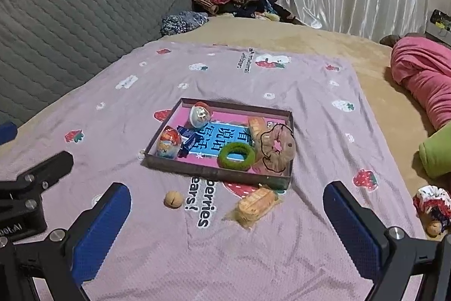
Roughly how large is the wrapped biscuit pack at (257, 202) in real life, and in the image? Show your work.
Actual size ≈ 8.2 cm
Edges: (236, 221), (272, 190)
Size in the image = √((272 − 236)² + (221 − 190)²) = 48 px
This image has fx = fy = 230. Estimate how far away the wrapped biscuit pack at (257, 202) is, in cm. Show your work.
Distance = focal length × actual size ÷ size in the image = 230 × 8.2 ÷ 48 = 39.3 cm
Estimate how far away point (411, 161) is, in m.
0.48
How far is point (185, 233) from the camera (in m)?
0.34
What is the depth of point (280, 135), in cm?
48.0
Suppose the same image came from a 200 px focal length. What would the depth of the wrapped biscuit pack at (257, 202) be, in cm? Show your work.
Distance = focal length × actual size ÷ size in the image = 200 × 8.2 ÷ 48 = 34.2 cm
